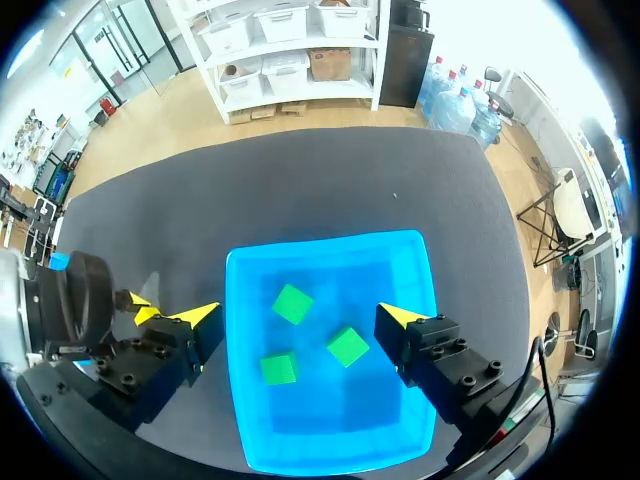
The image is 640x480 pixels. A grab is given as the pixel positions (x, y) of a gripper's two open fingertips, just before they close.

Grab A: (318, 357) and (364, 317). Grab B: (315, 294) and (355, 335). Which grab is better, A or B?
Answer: A

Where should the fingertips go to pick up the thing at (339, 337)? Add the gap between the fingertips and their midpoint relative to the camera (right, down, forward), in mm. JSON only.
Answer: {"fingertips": [[326, 357], [364, 326]], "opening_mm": 51, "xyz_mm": [39, 111, 193]}

